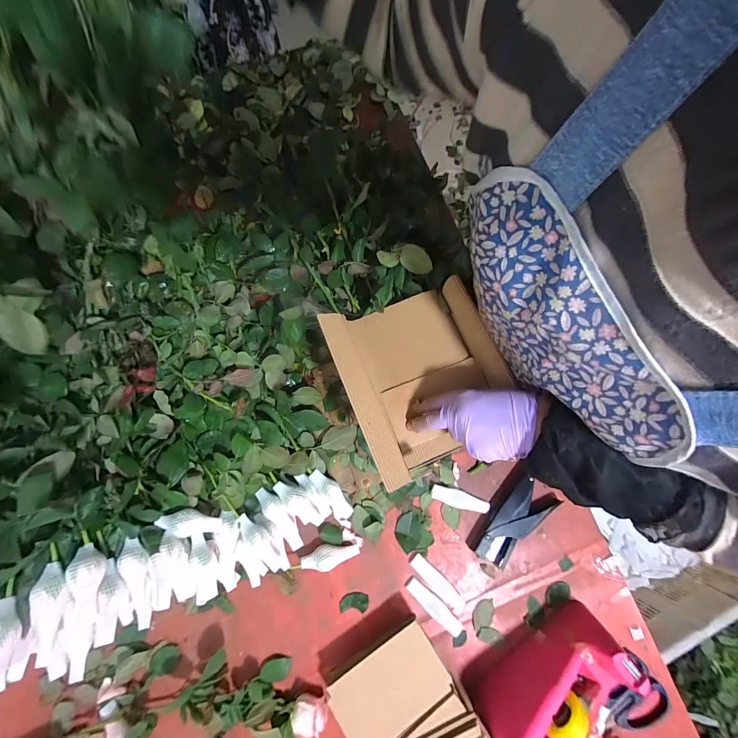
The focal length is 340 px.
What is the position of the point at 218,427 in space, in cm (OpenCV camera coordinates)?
(-21.6, 8.4, 48.8)

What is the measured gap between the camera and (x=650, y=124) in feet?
0.56

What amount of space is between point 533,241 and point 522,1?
132mm

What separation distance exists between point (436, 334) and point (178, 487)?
1.306 ft

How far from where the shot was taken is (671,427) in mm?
223

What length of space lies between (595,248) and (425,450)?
296mm

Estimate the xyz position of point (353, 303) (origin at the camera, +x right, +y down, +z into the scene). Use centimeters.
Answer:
(-2.4, -9.7, 50.6)

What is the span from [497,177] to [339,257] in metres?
0.31

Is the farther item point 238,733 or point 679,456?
point 238,733

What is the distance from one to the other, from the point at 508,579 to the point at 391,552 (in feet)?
0.57

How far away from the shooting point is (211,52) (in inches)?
37.91

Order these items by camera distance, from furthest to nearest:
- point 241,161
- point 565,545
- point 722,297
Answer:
1. point 241,161
2. point 565,545
3. point 722,297

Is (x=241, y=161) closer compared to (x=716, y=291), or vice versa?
(x=716, y=291)

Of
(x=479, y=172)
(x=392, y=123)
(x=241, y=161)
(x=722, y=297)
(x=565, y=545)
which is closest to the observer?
(x=722, y=297)

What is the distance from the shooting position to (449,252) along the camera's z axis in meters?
0.62

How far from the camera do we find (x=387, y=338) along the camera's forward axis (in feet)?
1.55

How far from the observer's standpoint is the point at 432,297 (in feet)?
1.55

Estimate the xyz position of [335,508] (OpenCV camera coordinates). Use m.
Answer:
(-0.050, 0.209, 0.509)

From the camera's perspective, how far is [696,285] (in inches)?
6.96

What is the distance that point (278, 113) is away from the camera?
26.97 inches

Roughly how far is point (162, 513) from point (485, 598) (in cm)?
46.1

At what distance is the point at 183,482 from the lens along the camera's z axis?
0.44 m

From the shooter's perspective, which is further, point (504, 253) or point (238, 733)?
point (238, 733)
